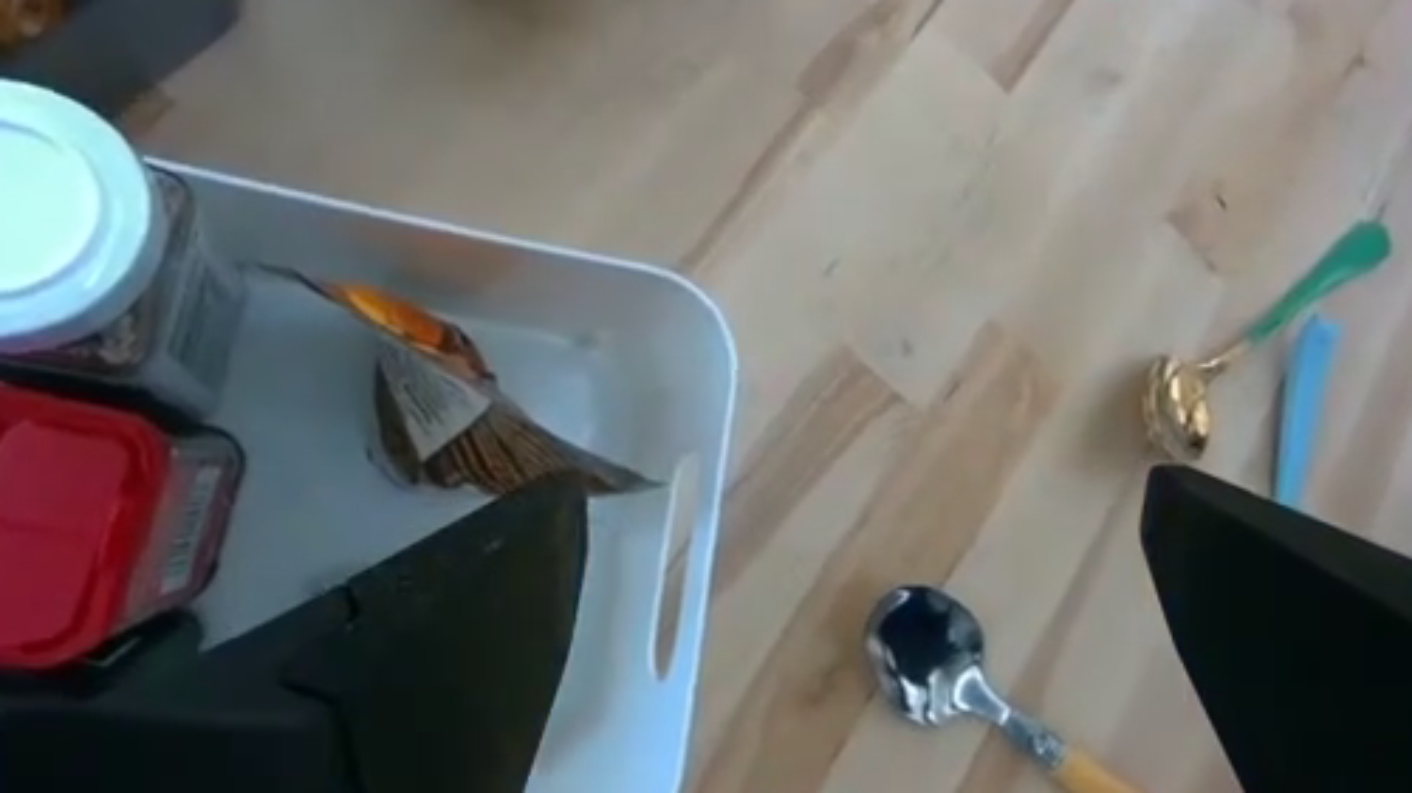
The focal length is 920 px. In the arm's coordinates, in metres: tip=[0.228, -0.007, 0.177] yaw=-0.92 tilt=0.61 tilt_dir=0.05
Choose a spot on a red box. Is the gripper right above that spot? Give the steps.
Red box: pixel (15, 520)
Where the gripper would land: (596, 488)
Gap right in the picture ≈ -0.119 m
Gap up in the picture ≈ -0.005 m
Picture right, in the arm's axes = (cos(yaw), sin(yaw)) = (cos(-0.92), sin(-0.92)) = (0.606, -0.796)
Picture up, in the arm's axes = (-sin(yaw), cos(yaw)) = (0.796, 0.606)
Move = gap right * picture right + gap up * picture up = -0.119 * (0.606, -0.796) + (-0.005) * (0.796, 0.606) = (-0.076, 0.092) m
Goal = tip + move = (0.228, -0.007) + (-0.076, 0.092) = (0.152, 0.085) m
Length of the move = sqrt((-0.076)^2 + 0.092^2) = 0.119 m
Lined up (within 0.02 m)? 0.119 >= 0.02, so no
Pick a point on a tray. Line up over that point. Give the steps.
Tray: pixel (693, 393)
Where the gripper would land: (596, 488)
Gap right in the picture ≈ 0.014 m
Gap up in the picture ≈ 0.025 m
Picture right, in the arm's axes = (cos(yaw), sin(yaw)) = (cos(-0.92), sin(-0.92)) = (0.606, -0.796)
Picture up, in the arm's axes = (-sin(yaw), cos(yaw)) = (0.796, 0.606)
Move = gap right * picture right + gap up * picture up = 0.014 * (0.606, -0.796) + 0.025 * (0.796, 0.606) = (0.028, 0.004) m
Goal = tip + move = (0.228, -0.007) + (0.028, 0.004) = (0.256, -0.003) m
Length of the move = sqrt(0.028^2 + 0.004^2) = 0.028 m
Already lined up (within 0.02 m)? 0.028 >= 0.02, so no
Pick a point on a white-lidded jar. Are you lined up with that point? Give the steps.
White-lidded jar: pixel (1, 210)
Where the gripper would land: (596, 488)
Gap right in the picture ≈ -0.118 m
Gap up in the picture ≈ 0.047 m
Picture right, in the arm's axes = (cos(yaw), sin(yaw)) = (cos(-0.92), sin(-0.92)) = (0.606, -0.796)
Picture up, in the arm's axes = (-sin(yaw), cos(yaw)) = (0.796, 0.606)
Move = gap right * picture right + gap up * picture up = -0.118 * (0.606, -0.796) + 0.047 * (0.796, 0.606) = (-0.034, 0.122) m
Goal = tip + move = (0.228, -0.007) + (-0.034, 0.122) = (0.194, 0.115) m
Length of the move = sqrt((-0.034)^2 + 0.122^2) = 0.127 m
Lined up (within 0.02 m)? 0.127 >= 0.02, so no
